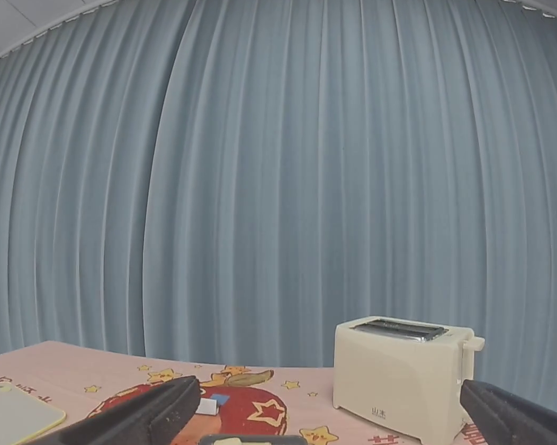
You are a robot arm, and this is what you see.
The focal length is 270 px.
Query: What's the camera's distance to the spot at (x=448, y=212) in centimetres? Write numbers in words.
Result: One hundred eleven centimetres.
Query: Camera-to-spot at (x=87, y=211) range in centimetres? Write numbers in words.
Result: One hundred thirty-nine centimetres.
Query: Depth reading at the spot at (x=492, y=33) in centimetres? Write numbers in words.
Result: One hundred twenty-two centimetres.
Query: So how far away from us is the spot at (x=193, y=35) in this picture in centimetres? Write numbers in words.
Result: One hundred forty-four centimetres.
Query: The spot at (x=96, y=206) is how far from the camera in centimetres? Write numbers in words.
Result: One hundred thirty-nine centimetres.
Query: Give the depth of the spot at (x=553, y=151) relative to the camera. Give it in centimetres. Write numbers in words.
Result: One hundred six centimetres.
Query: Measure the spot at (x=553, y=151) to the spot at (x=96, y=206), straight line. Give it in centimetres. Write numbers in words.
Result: Two hundred fifty-four centimetres.
